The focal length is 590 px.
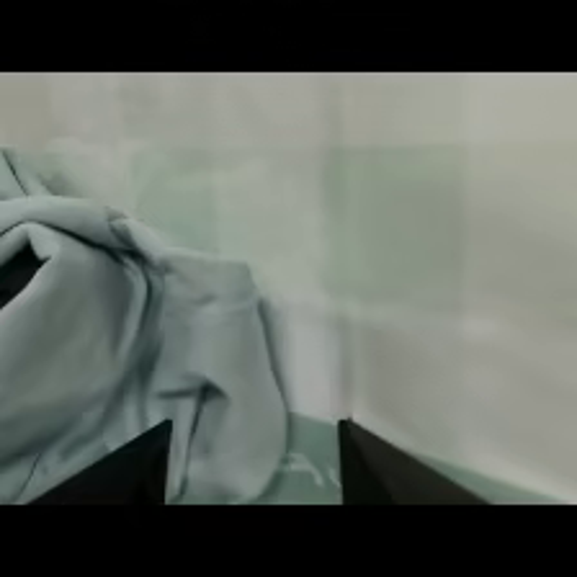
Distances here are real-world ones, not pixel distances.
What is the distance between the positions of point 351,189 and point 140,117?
86mm

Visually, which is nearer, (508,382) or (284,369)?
(508,382)

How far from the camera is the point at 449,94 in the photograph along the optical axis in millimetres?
131

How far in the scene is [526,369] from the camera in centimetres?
13.6

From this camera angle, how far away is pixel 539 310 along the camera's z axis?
0.429 ft

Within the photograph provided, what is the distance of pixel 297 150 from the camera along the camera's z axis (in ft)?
0.533

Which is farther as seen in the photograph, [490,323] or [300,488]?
[300,488]

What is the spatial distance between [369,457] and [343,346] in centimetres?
3.2

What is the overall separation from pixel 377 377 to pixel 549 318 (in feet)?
0.163

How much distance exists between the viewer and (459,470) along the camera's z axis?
15.6cm

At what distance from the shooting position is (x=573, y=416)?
13.2 cm

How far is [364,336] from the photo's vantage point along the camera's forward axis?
165mm

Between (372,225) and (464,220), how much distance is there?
0.025 metres

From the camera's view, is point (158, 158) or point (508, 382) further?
point (158, 158)

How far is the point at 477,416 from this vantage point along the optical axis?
14.8 centimetres

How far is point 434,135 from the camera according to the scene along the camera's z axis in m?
0.136

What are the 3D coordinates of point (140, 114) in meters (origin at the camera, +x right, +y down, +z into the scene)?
(-0.037, -0.070, 0.200)

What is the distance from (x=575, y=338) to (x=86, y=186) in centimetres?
18.1

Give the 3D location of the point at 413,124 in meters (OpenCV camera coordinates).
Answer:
(0.038, -0.046, 0.139)

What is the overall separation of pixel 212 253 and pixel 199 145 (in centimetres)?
3.5

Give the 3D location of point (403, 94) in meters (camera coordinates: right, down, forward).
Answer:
(0.036, -0.053, 0.138)
